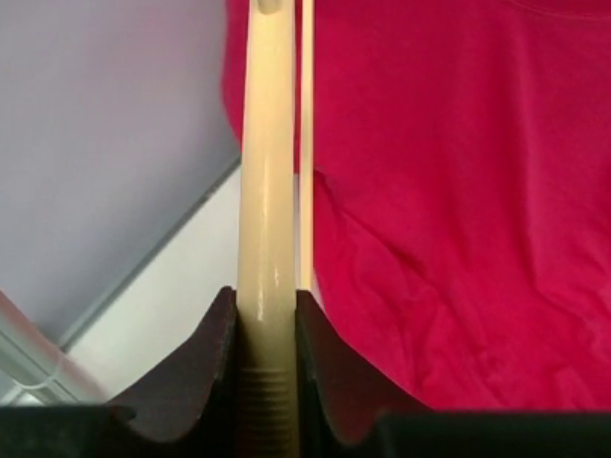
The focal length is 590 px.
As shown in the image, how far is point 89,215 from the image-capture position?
54.9 cm

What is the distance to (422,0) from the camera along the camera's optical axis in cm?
36.1

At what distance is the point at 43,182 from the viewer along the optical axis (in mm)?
470

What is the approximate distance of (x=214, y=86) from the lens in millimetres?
605

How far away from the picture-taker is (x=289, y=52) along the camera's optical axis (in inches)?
5.53

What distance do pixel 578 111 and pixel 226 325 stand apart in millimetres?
410

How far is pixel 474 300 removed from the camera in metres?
0.569

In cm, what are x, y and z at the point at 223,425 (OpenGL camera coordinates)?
(-1.1, -2.5, -7.4)

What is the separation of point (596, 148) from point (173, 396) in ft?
1.575

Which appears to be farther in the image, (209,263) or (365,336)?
(209,263)

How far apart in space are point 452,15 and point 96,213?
0.365 meters

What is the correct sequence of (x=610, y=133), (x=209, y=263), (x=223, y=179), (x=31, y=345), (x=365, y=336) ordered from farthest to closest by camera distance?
(x=223, y=179) > (x=209, y=263) > (x=365, y=336) > (x=610, y=133) > (x=31, y=345)

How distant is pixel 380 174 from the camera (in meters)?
0.481

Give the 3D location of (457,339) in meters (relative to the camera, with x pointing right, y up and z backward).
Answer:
(0.141, -0.103, -0.554)

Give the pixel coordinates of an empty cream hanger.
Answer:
(271, 165)

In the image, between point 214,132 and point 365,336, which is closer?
point 365,336

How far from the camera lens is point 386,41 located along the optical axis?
384mm

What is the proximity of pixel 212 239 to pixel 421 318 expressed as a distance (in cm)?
23.2
